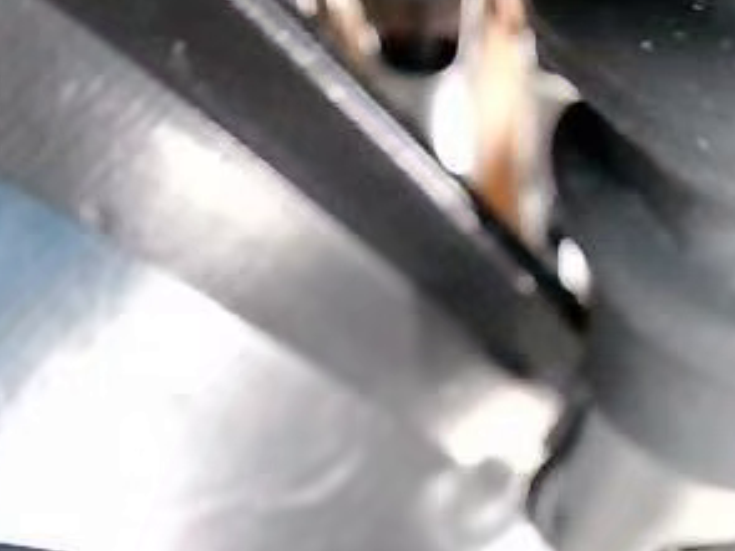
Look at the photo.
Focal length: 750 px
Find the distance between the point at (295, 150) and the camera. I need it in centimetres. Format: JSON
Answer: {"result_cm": 9.4}
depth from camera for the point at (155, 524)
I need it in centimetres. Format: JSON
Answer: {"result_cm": 11.2}
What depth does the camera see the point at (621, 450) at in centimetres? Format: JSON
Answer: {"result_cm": 8.1}
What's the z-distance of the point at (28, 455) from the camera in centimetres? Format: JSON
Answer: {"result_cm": 10.8}
